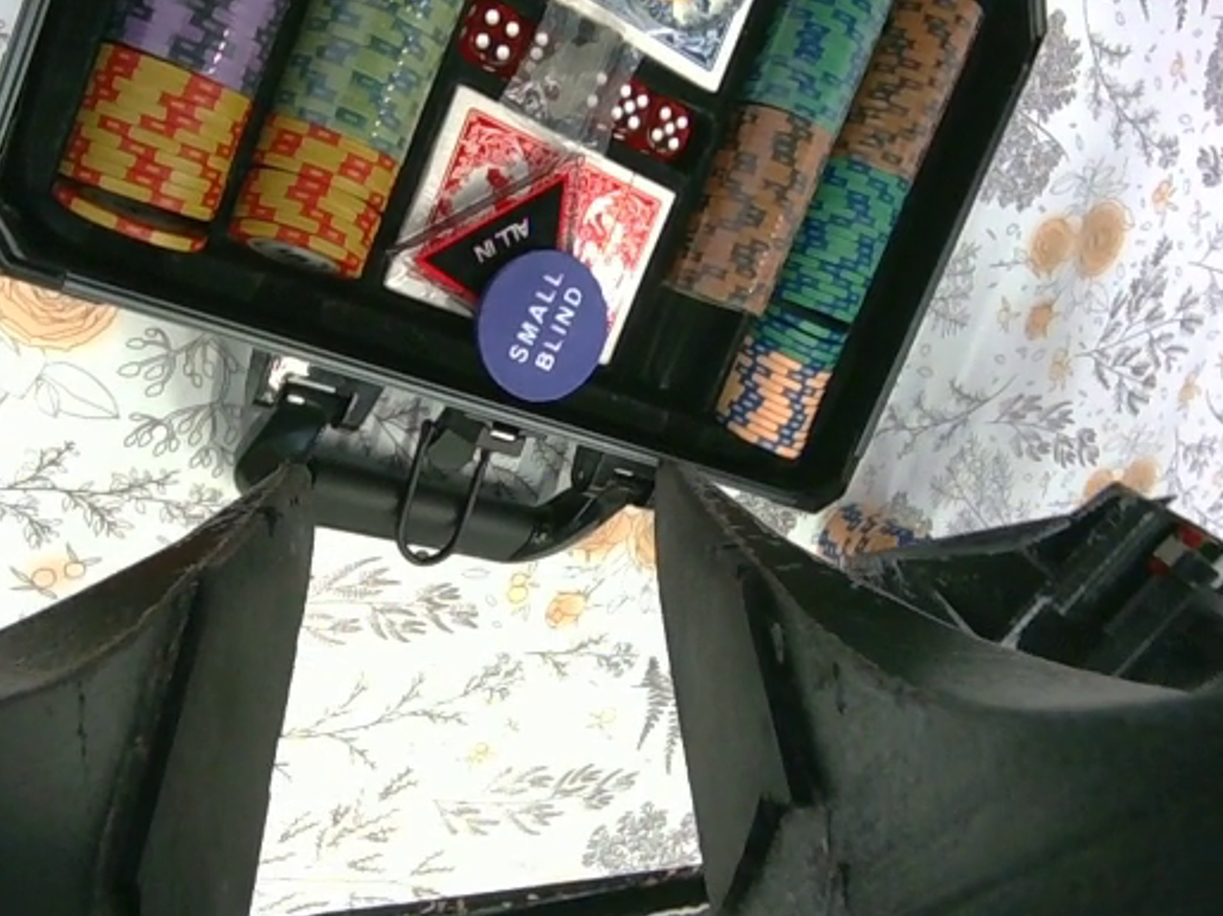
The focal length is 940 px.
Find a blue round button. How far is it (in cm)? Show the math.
Position in the image: (543, 320)
Endpoints: (542, 251), (542, 400)
Size in the image = 400 - 251 = 149 px
Real size: about 4.7 cm
Depth = focal length * real size / size in the image = 940 * 4.7 / 149 = 29.7 cm
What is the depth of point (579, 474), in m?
0.325
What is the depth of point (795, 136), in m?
0.316
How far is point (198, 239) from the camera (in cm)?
24.2
